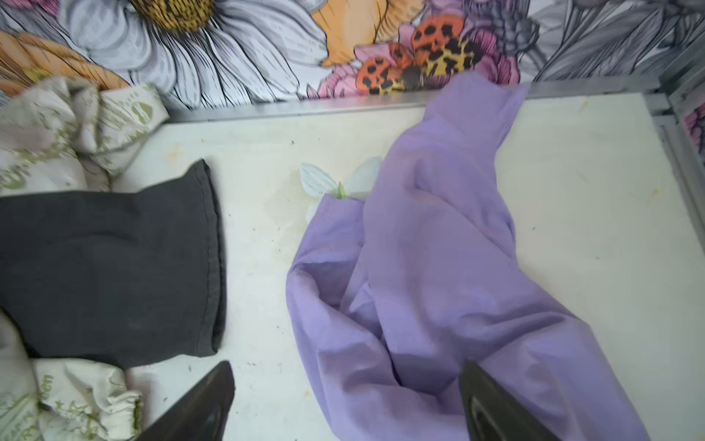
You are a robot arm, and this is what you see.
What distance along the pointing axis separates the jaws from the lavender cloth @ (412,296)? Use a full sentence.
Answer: To be level with the lavender cloth, the gripper must still advance 4 inches.
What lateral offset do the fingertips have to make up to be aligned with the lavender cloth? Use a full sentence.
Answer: The lateral move that lines the hand up with the lavender cloth is 2 inches right.
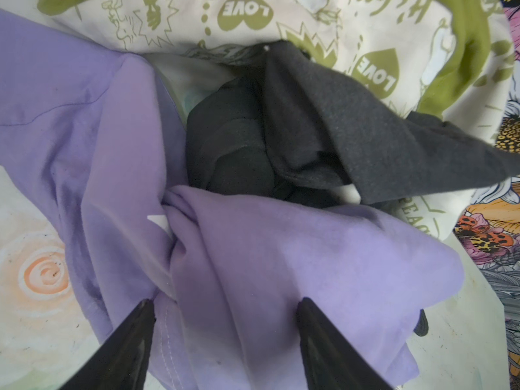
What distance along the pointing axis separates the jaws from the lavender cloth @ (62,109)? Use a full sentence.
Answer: To be level with the lavender cloth, the gripper must still advance 4 inches.
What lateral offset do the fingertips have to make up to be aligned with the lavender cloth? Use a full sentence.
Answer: The lateral move that lines the hand up with the lavender cloth is 5 inches left.
